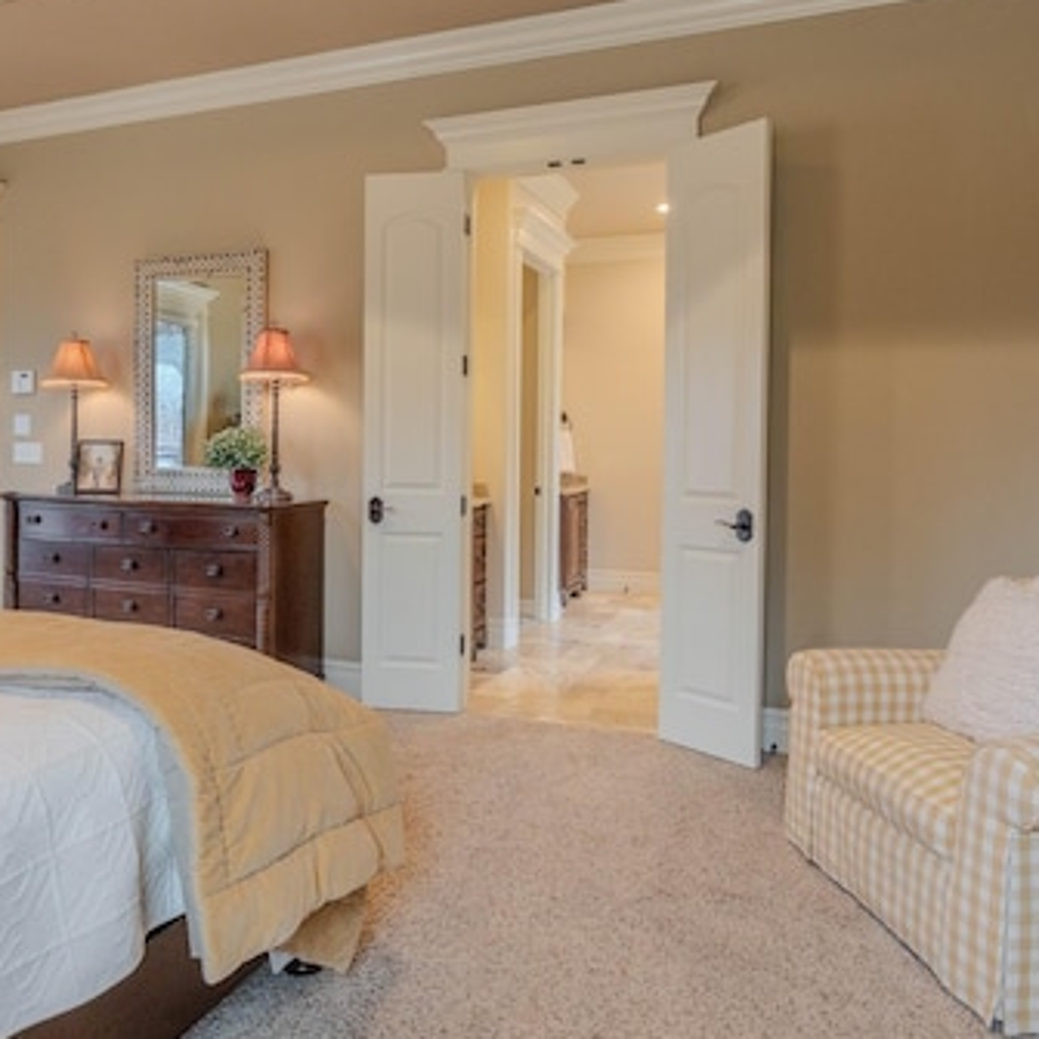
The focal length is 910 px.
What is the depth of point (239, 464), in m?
3.988
